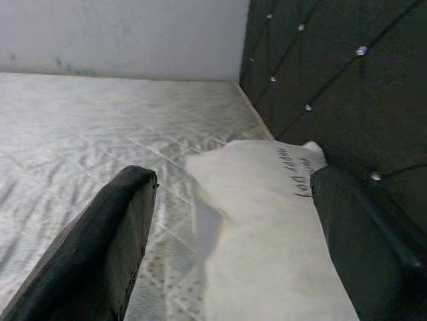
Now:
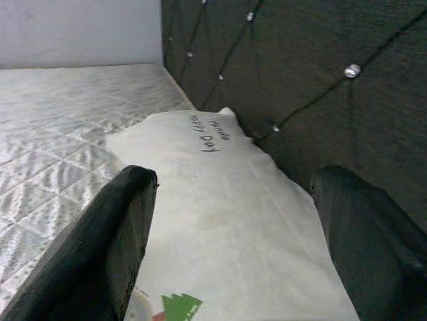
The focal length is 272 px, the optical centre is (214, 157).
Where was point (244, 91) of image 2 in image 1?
[339, 129]
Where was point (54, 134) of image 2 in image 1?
[134, 145]
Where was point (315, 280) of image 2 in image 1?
out of view
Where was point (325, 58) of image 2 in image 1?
out of view
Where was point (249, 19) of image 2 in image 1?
[359, 53]
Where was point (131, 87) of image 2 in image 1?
[207, 105]
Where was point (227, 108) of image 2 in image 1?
[313, 143]
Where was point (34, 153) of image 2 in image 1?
[117, 161]
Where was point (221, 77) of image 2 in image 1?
[308, 108]
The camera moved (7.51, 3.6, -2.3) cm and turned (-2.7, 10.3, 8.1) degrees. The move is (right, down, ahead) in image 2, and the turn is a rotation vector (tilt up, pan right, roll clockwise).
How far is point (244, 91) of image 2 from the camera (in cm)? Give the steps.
Match in image 1: (339, 129)
Lens distortion: small
Without the rotation = (339, 129) rotated by (2.7, -10.3, -8.1) degrees = (279, 105)
Disparity in x = 279 - 244 = 35 px
Pixels from centre = 279 - 214 = 65 px
Depth = (focal length * move right - pixels from centre * move ahead) / disparity = (272 * 7.51 - 65 * (-2.3)) / 35 = (2042.72 - (-149.5)) / 35 = 2192.22 / 35 = 62.6 cm
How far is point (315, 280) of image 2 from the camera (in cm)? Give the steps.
Match in image 1: out of view, so can't triangulate
Depth by eye ~ 30.9 cm
